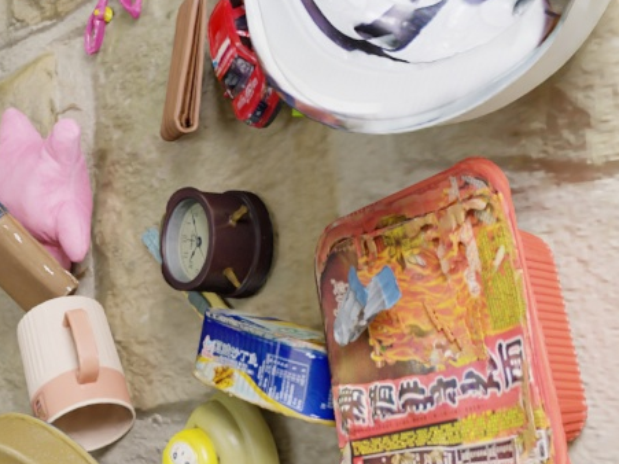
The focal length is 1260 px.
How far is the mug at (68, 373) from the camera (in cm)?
105.6
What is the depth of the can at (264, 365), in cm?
85.2
